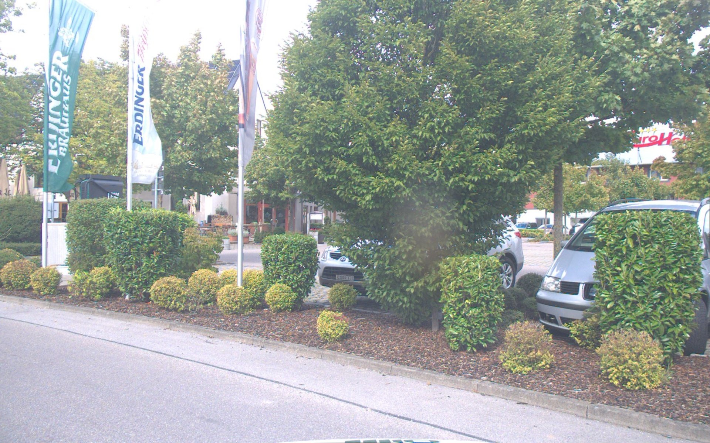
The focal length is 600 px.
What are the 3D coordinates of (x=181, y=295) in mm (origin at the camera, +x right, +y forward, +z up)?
(-2836, 9463, -1171)

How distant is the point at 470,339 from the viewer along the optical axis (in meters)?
6.11

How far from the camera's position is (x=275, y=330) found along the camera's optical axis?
7872 millimetres

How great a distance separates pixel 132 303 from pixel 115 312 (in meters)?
0.63

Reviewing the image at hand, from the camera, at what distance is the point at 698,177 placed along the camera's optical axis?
1874cm

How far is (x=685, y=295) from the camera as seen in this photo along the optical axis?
18.2 ft

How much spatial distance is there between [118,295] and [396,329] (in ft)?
23.4

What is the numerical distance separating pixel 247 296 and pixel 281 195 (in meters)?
24.2

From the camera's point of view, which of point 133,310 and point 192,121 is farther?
point 192,121

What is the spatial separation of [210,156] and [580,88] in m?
12.6

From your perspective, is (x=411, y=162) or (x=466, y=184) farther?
(x=466, y=184)

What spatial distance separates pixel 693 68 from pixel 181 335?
8.07 metres

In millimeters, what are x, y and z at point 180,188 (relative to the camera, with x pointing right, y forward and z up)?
(-5663, 18738, 894)

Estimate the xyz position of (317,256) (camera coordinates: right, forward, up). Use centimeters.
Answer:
(-69, 953, -58)

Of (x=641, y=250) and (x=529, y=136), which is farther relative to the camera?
(x=529, y=136)

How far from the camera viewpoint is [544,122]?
20.4ft

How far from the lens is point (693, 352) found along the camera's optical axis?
21.4ft

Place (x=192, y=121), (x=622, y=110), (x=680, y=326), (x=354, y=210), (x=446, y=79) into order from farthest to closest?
1. (x=192, y=121)
2. (x=622, y=110)
3. (x=354, y=210)
4. (x=446, y=79)
5. (x=680, y=326)

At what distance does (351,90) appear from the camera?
19.8ft

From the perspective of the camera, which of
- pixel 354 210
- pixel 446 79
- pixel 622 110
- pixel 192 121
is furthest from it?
pixel 192 121

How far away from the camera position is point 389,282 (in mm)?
7000

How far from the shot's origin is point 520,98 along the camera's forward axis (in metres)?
6.37

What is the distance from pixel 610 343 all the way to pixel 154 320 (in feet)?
21.1
